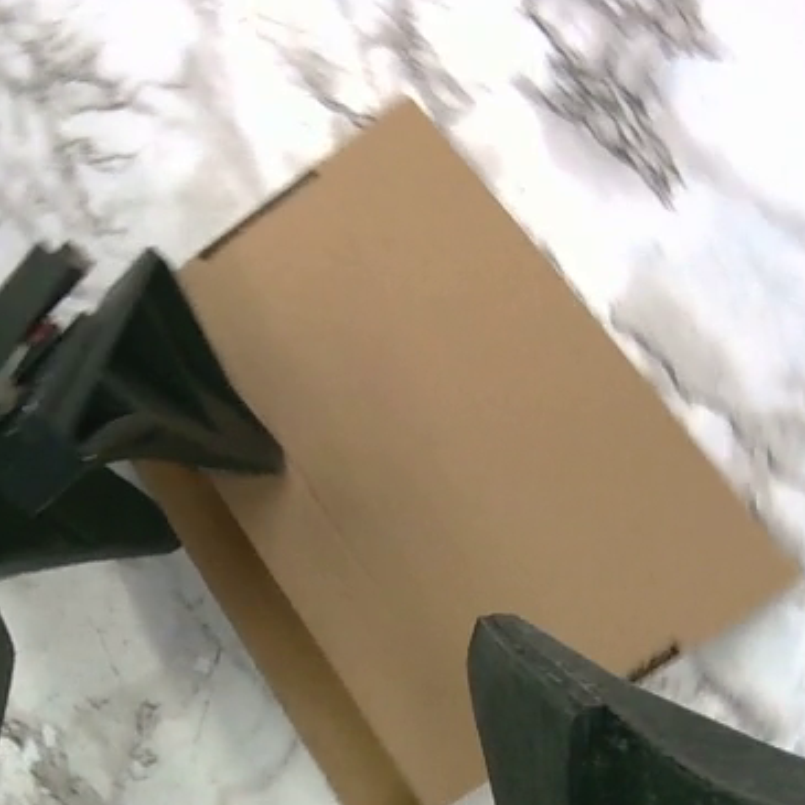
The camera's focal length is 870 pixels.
[INFO] the plain brown cardboard paper box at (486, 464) left/right from fingers (metres; use signs: + is right): 0.074
[INFO] the plain brown cardboard paper box approach depth from fingertips (metres): 0.106
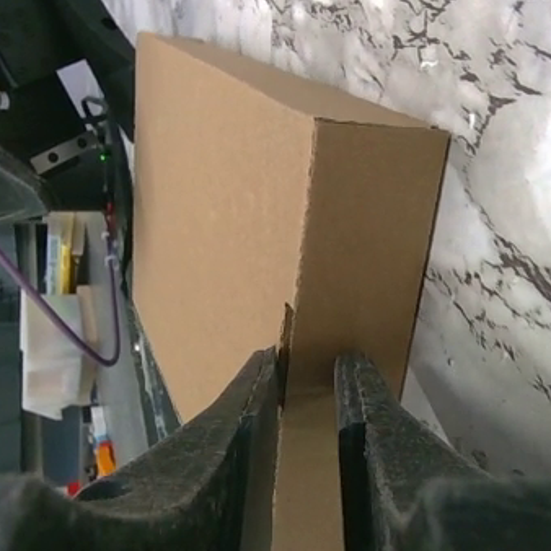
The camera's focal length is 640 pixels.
[INFO] the plain brown cardboard paper box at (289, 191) left/right from fingers (metres; count right as positive): -0.004
[INFO] the plain brown cardboard paper box approach depth from fingertips (metres): 0.021
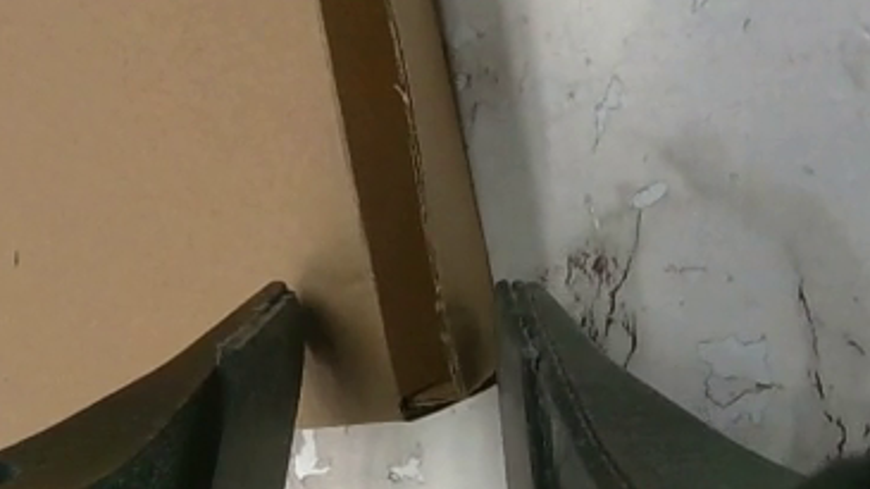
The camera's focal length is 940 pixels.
[INFO] the plain brown cardboard paper box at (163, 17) left/right from fingers (metres; count right as positive): -0.042
[INFO] the plain brown cardboard paper box approach depth from fingertips (metres): 0.047
